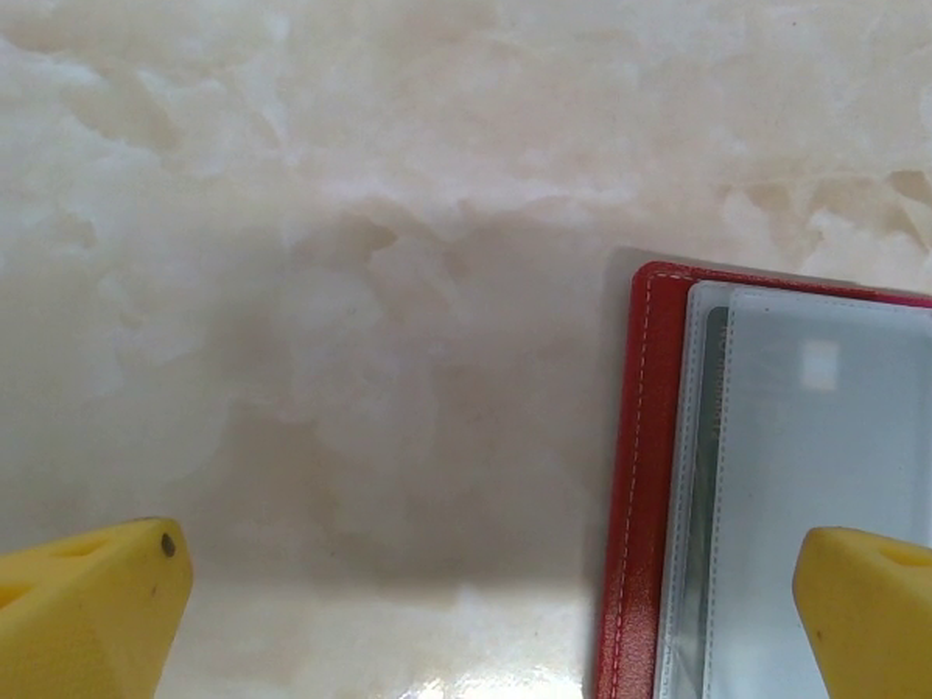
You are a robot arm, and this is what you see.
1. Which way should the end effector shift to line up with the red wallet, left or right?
Right.
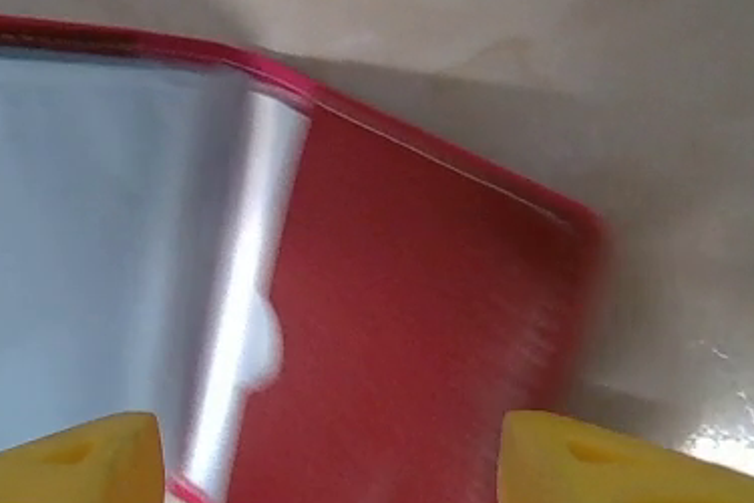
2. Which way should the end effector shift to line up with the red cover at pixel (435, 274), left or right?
Right.
